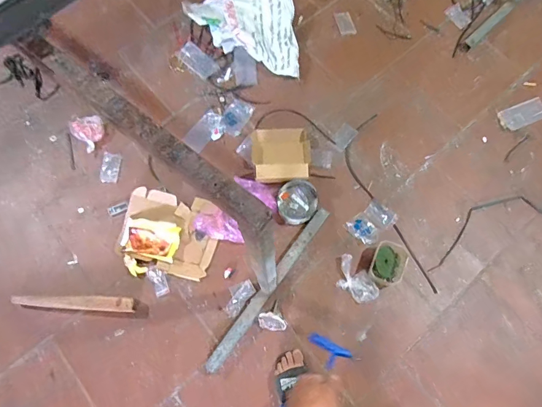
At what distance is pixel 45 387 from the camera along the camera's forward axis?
4.053ft

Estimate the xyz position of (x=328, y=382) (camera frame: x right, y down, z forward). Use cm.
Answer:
(8.8, 27.1, 58.5)

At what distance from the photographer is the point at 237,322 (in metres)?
1.273

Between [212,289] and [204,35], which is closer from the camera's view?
[212,289]

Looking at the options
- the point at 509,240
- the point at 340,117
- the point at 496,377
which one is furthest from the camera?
the point at 340,117

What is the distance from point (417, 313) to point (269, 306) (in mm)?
493

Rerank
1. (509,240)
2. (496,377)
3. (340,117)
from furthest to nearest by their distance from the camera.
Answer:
(340,117)
(509,240)
(496,377)

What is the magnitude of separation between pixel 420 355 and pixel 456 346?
0.428 feet

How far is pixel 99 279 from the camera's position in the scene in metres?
1.350

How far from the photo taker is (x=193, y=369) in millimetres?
1241

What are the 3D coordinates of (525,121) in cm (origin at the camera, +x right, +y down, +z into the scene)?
(98.3, -31.6, 144.5)

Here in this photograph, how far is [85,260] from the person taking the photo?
1.383 metres

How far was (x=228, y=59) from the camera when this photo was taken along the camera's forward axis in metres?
1.598

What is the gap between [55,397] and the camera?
1224mm

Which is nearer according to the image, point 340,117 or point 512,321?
point 512,321

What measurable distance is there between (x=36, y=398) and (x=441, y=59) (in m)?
1.884

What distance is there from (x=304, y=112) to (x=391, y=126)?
353 mm

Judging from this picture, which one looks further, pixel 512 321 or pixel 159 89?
pixel 159 89

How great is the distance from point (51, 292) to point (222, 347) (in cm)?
61.3

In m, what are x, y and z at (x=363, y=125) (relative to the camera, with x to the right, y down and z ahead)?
(0.366, -0.310, 1.517)

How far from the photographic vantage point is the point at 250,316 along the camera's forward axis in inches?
49.61

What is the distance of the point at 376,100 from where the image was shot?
5.055 ft

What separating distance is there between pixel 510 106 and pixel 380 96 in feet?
1.644
